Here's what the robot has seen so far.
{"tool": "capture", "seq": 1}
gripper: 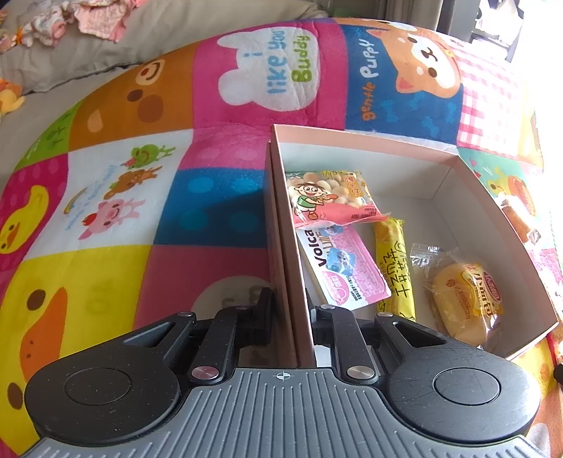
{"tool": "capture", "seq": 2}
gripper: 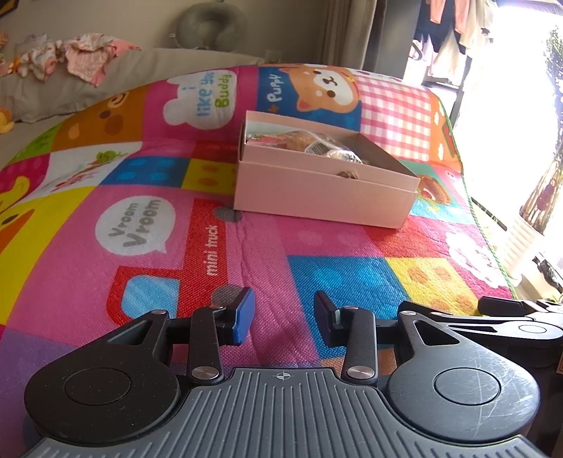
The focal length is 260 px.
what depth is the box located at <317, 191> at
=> 25 centimetres
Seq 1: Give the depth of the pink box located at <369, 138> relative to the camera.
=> 20 centimetres
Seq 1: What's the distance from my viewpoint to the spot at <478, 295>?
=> 14 centimetres
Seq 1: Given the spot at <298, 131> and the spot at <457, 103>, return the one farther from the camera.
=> the spot at <457, 103>
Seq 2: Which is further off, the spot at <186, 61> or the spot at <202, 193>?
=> the spot at <186, 61>
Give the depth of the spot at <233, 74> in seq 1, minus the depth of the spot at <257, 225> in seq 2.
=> 4 centimetres
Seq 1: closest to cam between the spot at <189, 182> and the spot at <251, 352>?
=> the spot at <251, 352>
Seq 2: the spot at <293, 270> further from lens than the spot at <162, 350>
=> yep
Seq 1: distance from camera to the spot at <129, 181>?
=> 25 centimetres
